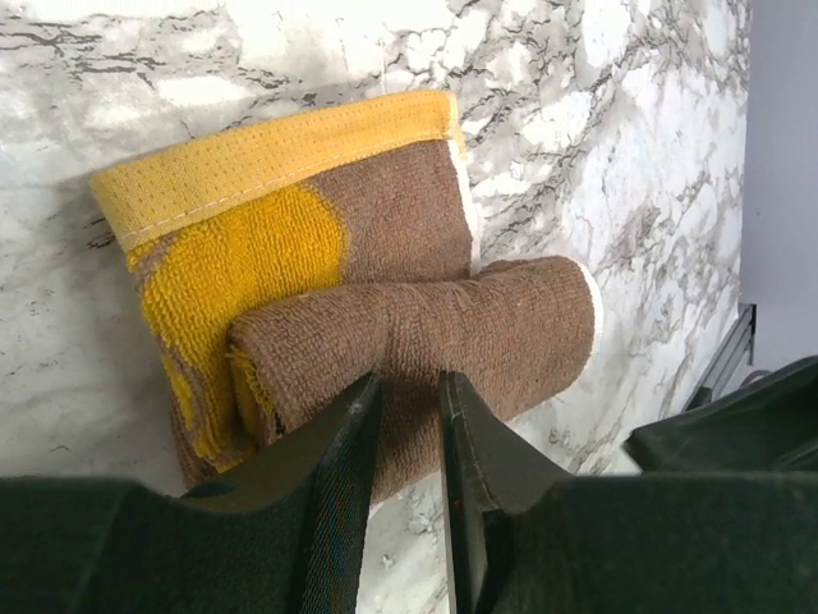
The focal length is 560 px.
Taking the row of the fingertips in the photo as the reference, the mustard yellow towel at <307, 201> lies above it.
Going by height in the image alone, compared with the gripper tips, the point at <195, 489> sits lower.
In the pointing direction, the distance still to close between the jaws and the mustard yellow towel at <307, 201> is 33 millimeters.
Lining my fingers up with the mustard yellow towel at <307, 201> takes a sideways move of 25 millimeters to the left.
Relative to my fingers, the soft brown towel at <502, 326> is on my right.
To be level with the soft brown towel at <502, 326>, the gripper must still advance 23 millimeters.
